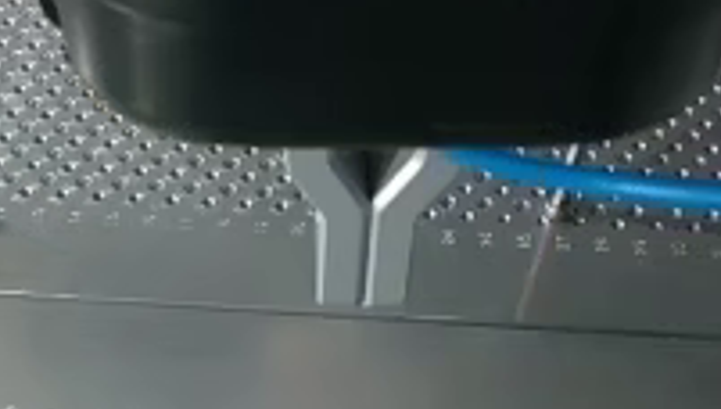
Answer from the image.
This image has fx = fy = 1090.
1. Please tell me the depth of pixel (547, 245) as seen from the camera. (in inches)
The depth is 23 in.
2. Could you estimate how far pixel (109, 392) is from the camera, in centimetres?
Pixel (109, 392) sits about 50 cm away.
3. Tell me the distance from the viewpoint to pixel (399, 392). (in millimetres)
Depth: 514 mm.
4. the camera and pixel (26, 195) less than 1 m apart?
Yep
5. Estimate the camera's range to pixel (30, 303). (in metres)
0.53 m.
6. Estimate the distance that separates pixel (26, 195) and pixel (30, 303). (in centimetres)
About 7 cm apart.
